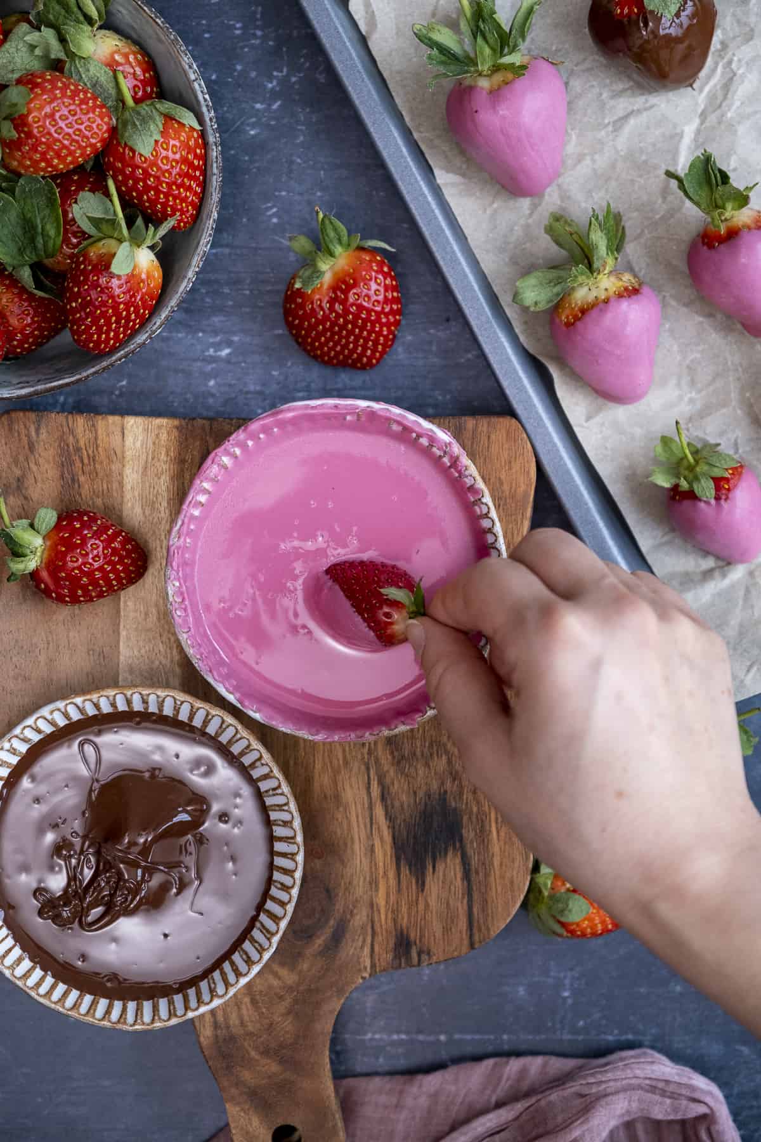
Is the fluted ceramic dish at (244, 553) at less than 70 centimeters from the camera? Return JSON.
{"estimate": true}

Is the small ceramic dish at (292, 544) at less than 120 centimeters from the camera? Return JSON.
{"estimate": true}

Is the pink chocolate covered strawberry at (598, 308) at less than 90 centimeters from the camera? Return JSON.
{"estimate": true}

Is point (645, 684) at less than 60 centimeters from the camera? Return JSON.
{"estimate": true}

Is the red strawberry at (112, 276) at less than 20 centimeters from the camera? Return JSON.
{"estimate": false}

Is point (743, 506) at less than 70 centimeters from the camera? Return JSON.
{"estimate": true}

